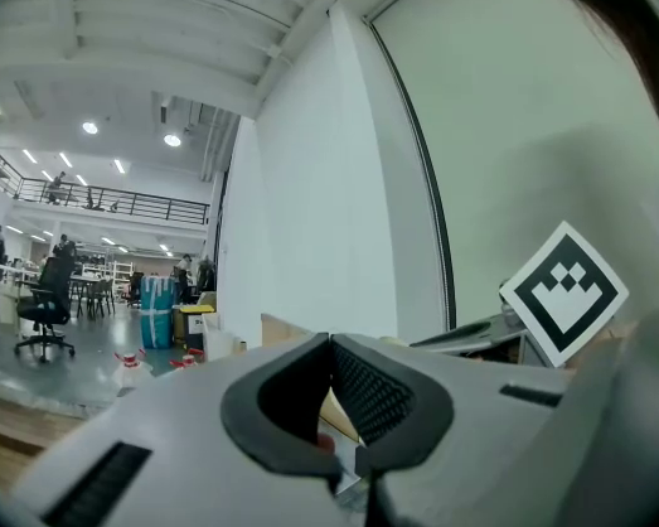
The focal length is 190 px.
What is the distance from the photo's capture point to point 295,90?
839 mm

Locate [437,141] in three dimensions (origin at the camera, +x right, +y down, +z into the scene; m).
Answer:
(0.327, -0.357, 0.453)

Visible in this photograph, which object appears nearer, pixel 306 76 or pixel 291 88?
pixel 306 76

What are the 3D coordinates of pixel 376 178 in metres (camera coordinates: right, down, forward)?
(0.095, -0.172, 0.355)

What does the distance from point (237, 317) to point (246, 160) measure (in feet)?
4.534

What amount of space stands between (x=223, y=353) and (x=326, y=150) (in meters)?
1.440

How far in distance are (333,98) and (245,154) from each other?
151.6 cm

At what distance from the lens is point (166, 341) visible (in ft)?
6.278

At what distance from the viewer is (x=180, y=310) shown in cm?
196.0

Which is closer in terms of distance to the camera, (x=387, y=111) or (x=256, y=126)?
(x=387, y=111)

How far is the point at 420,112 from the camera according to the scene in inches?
19.09

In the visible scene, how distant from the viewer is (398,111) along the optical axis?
1.583 feet

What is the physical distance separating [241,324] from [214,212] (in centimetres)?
621.5

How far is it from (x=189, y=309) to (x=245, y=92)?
244.3 centimetres

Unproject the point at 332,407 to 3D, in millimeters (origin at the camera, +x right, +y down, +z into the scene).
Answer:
(6, 349, 405)

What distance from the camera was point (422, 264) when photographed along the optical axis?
0.401 metres

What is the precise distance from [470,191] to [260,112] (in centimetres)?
193.6

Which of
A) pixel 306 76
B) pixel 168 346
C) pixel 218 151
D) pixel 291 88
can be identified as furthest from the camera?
pixel 218 151

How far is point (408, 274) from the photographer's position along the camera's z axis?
353 millimetres

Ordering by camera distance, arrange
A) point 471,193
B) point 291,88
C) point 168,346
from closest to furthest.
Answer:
point 471,193 < point 291,88 < point 168,346

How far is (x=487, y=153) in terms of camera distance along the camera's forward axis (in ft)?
1.159

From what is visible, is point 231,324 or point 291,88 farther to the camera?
point 231,324

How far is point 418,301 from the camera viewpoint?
370 millimetres
